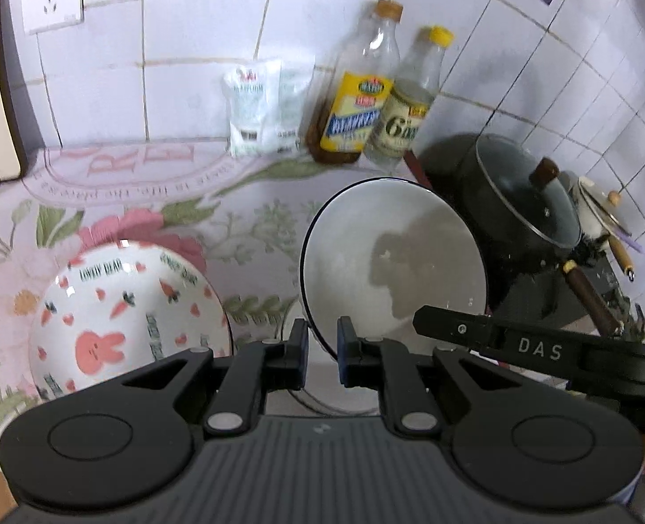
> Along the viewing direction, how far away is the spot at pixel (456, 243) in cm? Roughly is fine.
21
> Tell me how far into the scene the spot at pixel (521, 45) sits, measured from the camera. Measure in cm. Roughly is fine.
40
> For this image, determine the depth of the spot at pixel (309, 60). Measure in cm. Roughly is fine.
38
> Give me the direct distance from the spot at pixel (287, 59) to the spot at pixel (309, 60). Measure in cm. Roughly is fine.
3
